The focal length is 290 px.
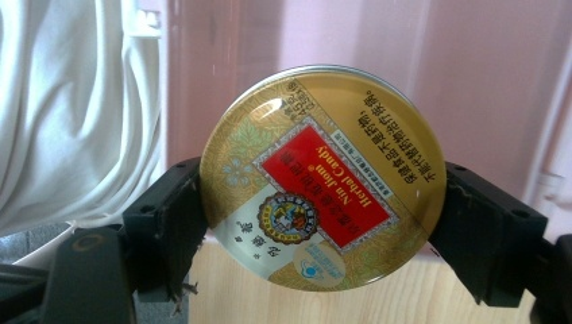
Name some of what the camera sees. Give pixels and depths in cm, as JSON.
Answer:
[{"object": "round gold candy tin", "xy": [323, 177], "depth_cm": 8.0}]

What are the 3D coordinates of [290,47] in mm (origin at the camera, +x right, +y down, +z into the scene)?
(4, -91, 234)

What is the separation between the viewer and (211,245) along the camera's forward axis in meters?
0.281

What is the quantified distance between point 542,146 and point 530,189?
0.130 feet

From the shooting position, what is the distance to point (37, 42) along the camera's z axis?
0.234 meters

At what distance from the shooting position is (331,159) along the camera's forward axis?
7.9 centimetres

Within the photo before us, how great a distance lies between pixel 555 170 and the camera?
0.257m

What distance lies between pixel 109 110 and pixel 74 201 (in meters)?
0.098

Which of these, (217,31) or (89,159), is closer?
(217,31)

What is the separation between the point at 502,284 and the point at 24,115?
1.096ft

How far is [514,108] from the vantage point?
243mm

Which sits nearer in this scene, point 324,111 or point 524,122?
point 324,111

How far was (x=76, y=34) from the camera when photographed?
0.767 ft

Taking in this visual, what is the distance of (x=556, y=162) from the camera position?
0.836 ft

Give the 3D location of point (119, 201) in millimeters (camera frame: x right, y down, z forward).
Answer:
(-170, 41, 298)

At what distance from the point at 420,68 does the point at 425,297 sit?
0.730ft

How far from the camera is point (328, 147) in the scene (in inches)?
3.05

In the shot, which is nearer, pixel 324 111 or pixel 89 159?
pixel 324 111
